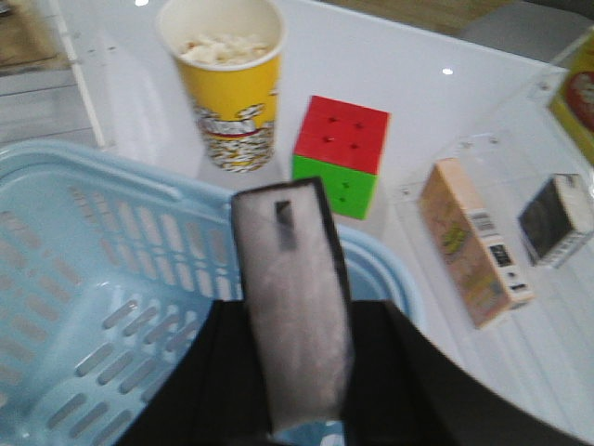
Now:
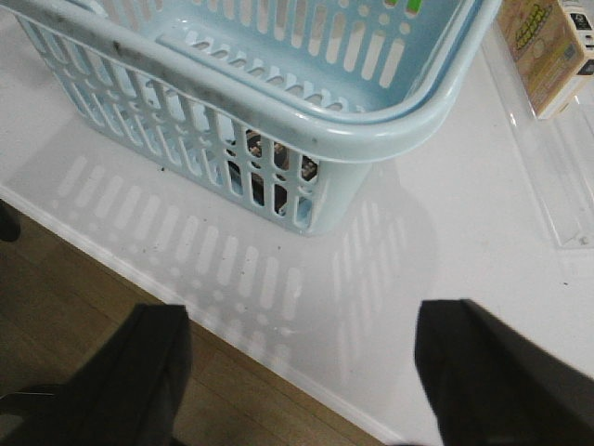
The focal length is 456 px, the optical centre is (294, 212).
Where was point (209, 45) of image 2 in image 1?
[137, 303]
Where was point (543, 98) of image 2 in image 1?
[481, 316]
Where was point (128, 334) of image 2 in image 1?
on the gripper
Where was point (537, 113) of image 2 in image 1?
[477, 327]
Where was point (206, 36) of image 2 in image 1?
[133, 293]
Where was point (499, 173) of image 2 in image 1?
hidden
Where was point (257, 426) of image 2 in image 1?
out of view
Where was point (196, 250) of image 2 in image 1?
out of view
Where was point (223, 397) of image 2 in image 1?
out of view
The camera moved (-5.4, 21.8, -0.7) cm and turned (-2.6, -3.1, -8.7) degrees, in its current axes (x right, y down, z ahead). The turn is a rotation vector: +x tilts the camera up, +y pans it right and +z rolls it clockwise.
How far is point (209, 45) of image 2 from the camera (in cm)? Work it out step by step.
Match in image 1: (137, 303)
Lens distortion: small
With the camera's turn undone = (137, 303) rotated by (2.6, 3.1, 8.7) degrees = (155, 258)
Disparity in y = 258 − 45 = 213 px
Pixels from centre = 258 − 212 = 46 px
Depth = (focal length × move down − pixels from centre × move ahead) ÷ disparity = (456 × 21.8 − 46 × (-0.7)) ÷ 213 = (9940.8 − (-32.2)) ÷ 213 = 9973 ÷ 213 = 46.8 cm
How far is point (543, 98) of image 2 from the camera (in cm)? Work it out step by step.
Match in image 1: (481, 316)
Lens distortion: small
With the camera's turn undone = (481, 316) rotated by (2.6, 3.1, 8.7) degrees = (491, 326)
Disparity in y = 326 − 98 = 228 px
Pixels from centre = 326 − 212 = 114 px
Depth = (focal length × move down − pixels from centre × move ahead) ÷ disparity = (456 × 21.8 − 114 × (-0.7)) ÷ 228 = (9940.8 − (-79.8)) ÷ 228 = 10020.6 ÷ 228 = 44.0 cm
